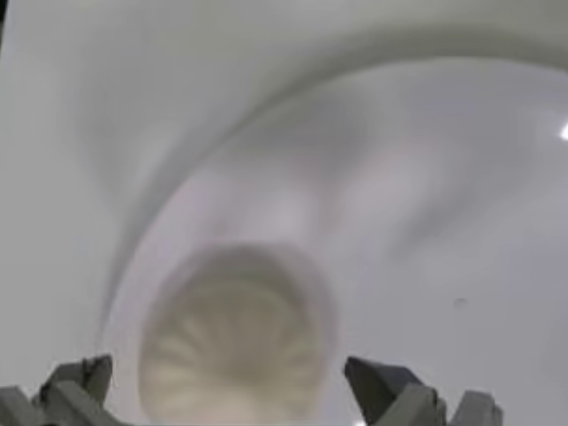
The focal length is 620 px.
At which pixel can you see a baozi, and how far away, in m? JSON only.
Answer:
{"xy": [233, 336], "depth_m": 0.242}

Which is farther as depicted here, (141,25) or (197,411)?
(141,25)

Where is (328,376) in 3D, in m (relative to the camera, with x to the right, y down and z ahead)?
(0.020, 0.075, 0.288)

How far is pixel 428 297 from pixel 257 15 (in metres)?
0.157

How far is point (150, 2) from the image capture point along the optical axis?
30.2cm

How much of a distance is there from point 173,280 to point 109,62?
115mm

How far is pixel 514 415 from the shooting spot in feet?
0.956

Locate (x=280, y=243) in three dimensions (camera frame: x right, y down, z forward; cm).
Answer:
(-0.3, 1.4, 28.4)

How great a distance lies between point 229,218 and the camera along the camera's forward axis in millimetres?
276

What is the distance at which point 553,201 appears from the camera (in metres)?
0.291

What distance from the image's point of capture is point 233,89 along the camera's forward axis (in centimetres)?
30.1

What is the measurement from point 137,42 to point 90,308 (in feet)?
0.441

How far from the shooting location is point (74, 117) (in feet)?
0.976

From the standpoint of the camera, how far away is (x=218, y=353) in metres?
0.238

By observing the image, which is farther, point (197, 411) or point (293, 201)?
point (293, 201)

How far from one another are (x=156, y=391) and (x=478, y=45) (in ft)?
0.713

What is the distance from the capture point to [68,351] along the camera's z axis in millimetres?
291

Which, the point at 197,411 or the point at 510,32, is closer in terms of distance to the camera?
the point at 197,411
